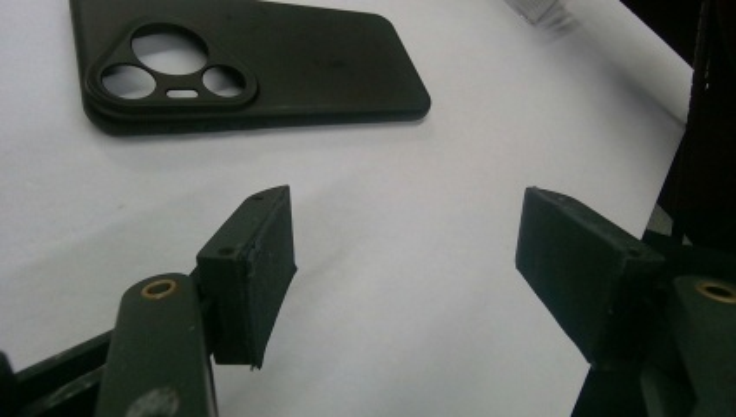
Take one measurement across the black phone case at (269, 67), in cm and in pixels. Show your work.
True size ≈ 16.1 cm
Edge pixels: (78, 67), (414, 67)
Size in the image = 414 − 78 = 336 px
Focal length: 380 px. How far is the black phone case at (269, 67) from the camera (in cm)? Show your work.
Depth = focal length × true size / size in the image = 380 × 16.1 / 336 = 18.2 cm
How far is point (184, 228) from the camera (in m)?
0.140
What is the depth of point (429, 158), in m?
0.209
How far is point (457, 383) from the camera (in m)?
0.156
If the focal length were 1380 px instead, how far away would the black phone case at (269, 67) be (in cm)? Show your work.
Depth = focal length × true size / size in the image = 1380 × 16.1 / 336 = 66.1 cm
